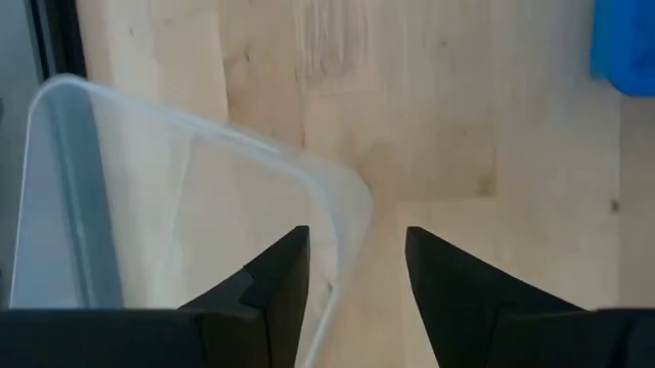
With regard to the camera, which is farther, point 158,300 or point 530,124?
point 158,300

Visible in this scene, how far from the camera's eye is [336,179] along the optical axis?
17.9 centimetres

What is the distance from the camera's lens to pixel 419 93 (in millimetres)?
161

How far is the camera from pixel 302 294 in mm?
87

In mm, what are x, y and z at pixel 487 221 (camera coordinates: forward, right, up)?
(158, 75, -16)

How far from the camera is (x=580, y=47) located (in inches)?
5.40

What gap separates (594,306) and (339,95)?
155mm

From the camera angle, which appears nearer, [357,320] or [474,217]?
[474,217]

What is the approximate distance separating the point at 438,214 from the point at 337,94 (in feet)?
0.26

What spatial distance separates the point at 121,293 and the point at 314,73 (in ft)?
0.71

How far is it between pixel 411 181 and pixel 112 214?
212 mm

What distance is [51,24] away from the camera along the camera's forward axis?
218 millimetres

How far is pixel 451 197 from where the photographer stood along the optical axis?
0.16m

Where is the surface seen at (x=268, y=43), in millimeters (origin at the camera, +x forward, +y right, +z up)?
(182, -34, 80)

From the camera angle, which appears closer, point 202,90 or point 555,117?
point 555,117

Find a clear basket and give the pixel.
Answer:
(184,214)

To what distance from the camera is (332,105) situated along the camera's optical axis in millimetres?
176

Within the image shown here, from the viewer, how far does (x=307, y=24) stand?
0.17m
